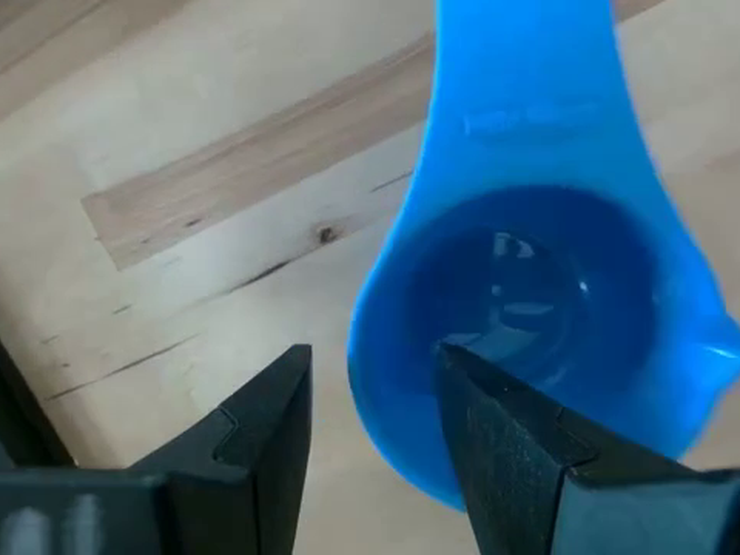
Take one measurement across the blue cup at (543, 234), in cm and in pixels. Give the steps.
Real span: about 6.3 cm
Endpoints: (353, 315), (660, 186)
Span in the image = sqrt((660 - 353)^2 + (315 - 186)^2) = 333 px
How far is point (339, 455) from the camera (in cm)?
16.2
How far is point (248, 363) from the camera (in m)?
0.158
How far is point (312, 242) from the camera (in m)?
0.148
